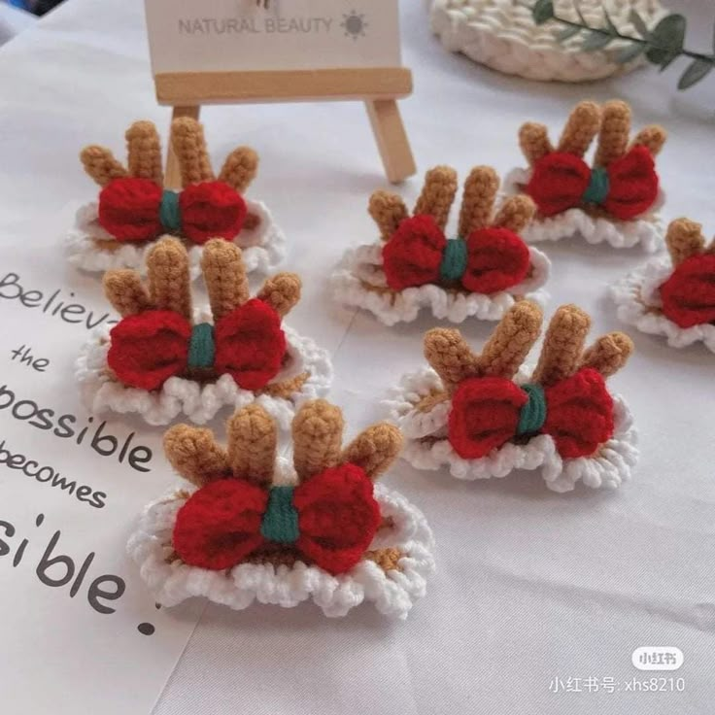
the crocheted hair clip at pixel x=286, y=520 camera distance	0.332m
depth at the wooden easel	0.454m
3D distance between the crocheted hair clip at pixel x=286, y=520 and the wooden easel at pixel x=300, y=90	0.182m
